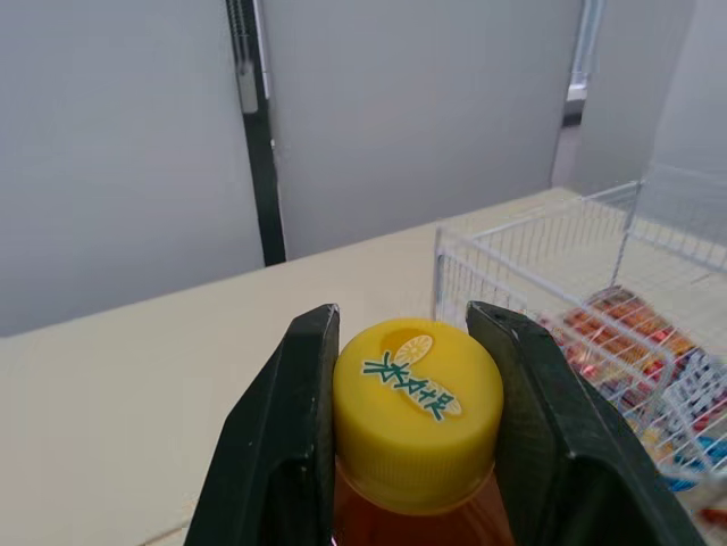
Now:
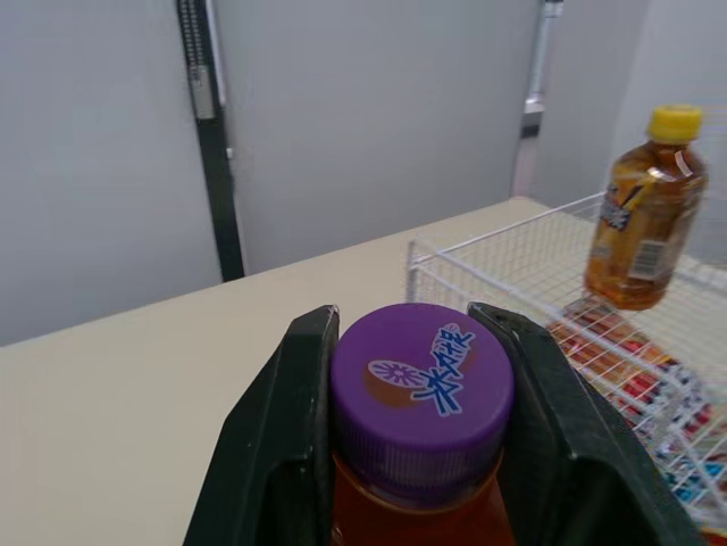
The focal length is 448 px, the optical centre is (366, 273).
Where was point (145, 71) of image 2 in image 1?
[198, 69]
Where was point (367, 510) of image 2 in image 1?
on the gripper
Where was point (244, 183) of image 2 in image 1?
[286, 173]
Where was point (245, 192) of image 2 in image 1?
[287, 182]
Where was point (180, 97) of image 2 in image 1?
[228, 92]
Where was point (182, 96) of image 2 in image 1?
[230, 91]
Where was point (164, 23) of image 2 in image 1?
[215, 24]
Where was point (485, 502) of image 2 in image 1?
on the gripper
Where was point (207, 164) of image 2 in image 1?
[252, 155]
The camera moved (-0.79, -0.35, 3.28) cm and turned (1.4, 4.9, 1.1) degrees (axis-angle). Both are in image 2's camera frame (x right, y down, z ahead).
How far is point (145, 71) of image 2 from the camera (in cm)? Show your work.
In image 1: (198, 69)
Lens distortion: small
With the camera's turn undone = (198, 69) rotated by (-1.4, -4.9, -1.1) degrees = (151, 79)
Shift in y = 79 - 71 = 8 px, too small to triangulate
Estimated depth ≈ 63.5 cm
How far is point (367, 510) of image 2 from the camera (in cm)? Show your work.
In image 1: it moves with the camera, so can't triangulate
Estimated depth ≈ 7.3 cm
